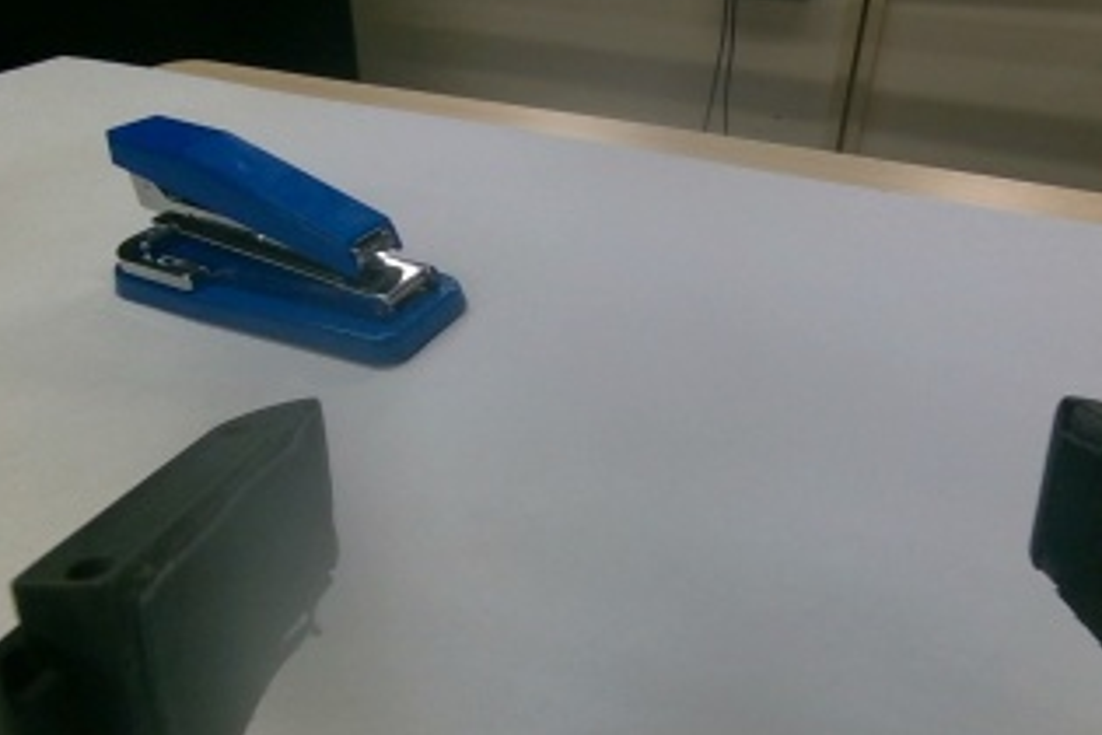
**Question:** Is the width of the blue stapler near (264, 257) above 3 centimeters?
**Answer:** Yes.

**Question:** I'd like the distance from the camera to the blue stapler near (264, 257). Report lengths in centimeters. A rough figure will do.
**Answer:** 26 centimeters.

